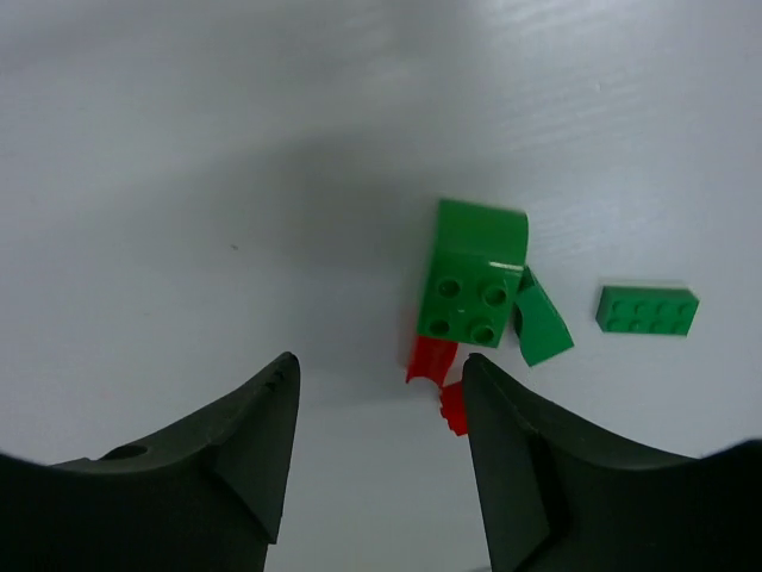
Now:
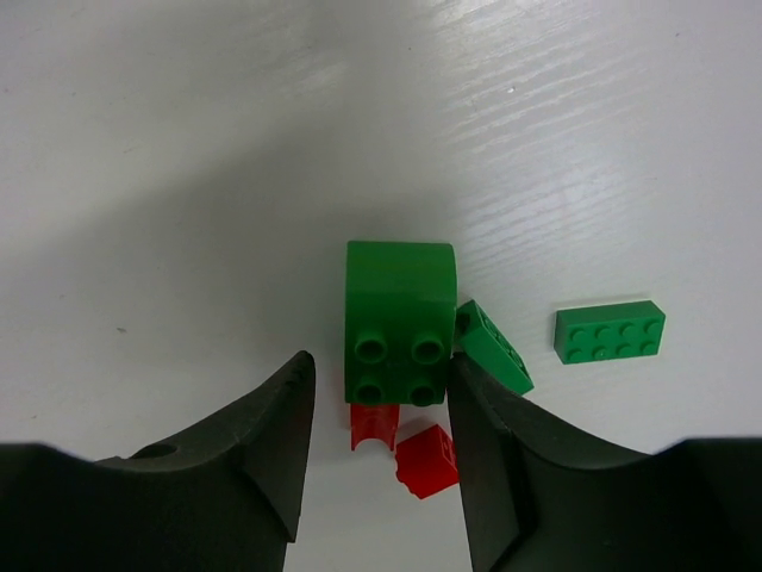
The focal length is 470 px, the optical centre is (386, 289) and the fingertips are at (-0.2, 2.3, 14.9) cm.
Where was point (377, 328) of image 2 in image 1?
[456, 272]
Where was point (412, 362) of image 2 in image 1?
[481, 305]
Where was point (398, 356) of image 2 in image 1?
[469, 298]
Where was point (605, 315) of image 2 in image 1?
[645, 293]
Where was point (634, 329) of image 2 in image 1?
[669, 309]
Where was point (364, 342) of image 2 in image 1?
[445, 281]
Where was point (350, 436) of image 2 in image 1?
[406, 370]
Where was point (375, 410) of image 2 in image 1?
[435, 348]
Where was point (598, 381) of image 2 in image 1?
[632, 351]
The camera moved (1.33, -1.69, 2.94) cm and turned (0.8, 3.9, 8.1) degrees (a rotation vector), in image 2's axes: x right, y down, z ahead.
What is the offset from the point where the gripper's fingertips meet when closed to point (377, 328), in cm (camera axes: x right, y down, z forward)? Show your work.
Match in image 1: (456, 272)
Lens distortion: small
Without the rotation = (456, 272) rotated by (-0.8, -3.9, -8.1) degrees = (421, 271)
Parallax in y = 271 - 328 = -57 px
Pixels from centre = 271 - 289 = -18 px
Depth = (focal length · move down - pixels from centre · move ahead) / parallax = (470 · (-1.69) - (-18) · 2.94) / (-57) = (-794.3 - (-52.92)) / (-57) = -741.38 / (-57) = 13.0 cm
Right of the camera = (x - centre x) · depth / focal length = (377 - 386) · 13.0 / 470 = -0.2 cm
Down from the camera = (y - centre y) · depth / focal length = (328 - 289) · 13.0 / 470 = 1.1 cm
Offset = (right, down, depth) - fingertips = (-0.2, 1.1, 13.0) - (-0.2, 2.3, 14.9) = (0.0, -1.2, -1.9) cm
Would the fingertips close on that exact spot? no
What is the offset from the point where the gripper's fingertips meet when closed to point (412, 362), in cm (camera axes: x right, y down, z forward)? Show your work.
Match in image 1: (481, 305)
Lens distortion: small
Without the rotation = (481, 305) rotated by (-0.8, -3.9, -8.1) degrees = (450, 300)
Parallax in y = 300 - 362 = -62 px
Pixels from centre = 300 - 289 = 11 px
Depth = (focal length · move down - pixels from centre · move ahead) / parallax = (470 · (-1.69) - 11 · 2.94) / (-62) = (-794.3 - 32.34) / (-62) = -826.64 / (-62) = 13.3 cm
Right of the camera = (x - centre x) · depth / focal length = (412 - 386) · 13.3 / 470 = 0.7 cm
Down from the camera = (y - centre y) · depth / focal length = (362 - 289) · 13.3 / 470 = 2.1 cm
Offset = (right, down, depth) - fingertips = (0.7, 2.1, 13.3) - (-0.2, 2.3, 14.9) = (0.9, -0.2, -1.6) cm
Would the fingertips close on that exact spot? maybe
